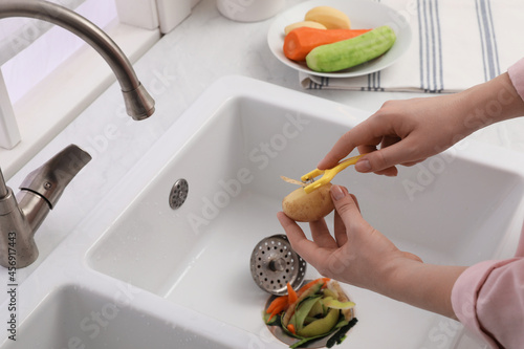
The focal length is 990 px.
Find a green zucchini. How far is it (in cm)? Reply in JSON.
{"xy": [351, 50], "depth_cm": 161.2}
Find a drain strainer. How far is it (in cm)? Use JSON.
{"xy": [277, 265], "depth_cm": 150.4}
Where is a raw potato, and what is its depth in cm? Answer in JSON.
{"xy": [308, 204], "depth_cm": 131.5}
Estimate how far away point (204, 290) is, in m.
1.496
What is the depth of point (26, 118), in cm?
148.6
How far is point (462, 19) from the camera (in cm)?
178.8
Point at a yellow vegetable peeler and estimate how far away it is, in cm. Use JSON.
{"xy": [326, 174], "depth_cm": 133.2}
